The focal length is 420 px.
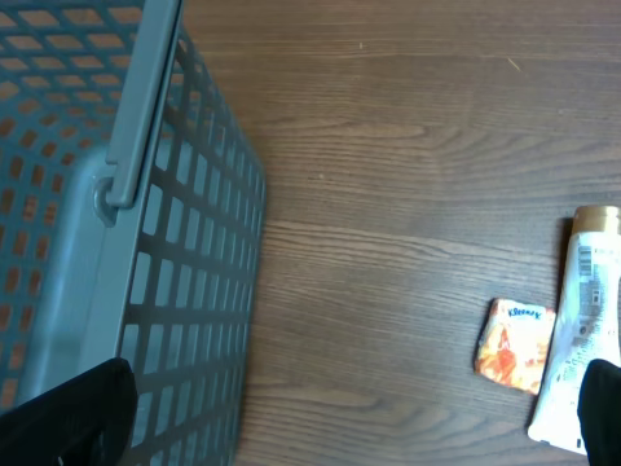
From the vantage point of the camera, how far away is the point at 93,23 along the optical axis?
0.335m

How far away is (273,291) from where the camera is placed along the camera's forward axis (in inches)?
17.76

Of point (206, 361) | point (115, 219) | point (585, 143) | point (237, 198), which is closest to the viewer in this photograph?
point (115, 219)

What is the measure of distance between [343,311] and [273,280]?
0.270ft

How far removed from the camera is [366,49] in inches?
19.18

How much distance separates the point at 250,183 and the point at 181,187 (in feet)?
0.474

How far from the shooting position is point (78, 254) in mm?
509

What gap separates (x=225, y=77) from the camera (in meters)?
0.526

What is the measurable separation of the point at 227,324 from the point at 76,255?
0.249 m

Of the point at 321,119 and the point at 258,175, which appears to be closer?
the point at 258,175

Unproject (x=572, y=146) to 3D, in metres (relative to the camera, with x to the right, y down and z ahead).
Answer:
(0.269, -0.089, 0.405)

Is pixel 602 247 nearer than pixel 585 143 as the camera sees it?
Yes

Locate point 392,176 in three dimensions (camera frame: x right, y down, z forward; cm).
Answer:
(8.9, -6.0, 44.6)

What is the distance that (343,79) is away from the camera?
48.6cm

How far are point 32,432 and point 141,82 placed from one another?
0.557 feet

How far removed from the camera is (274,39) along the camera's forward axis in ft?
1.710

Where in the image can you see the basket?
(89, 259)

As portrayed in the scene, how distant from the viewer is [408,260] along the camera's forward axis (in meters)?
0.422
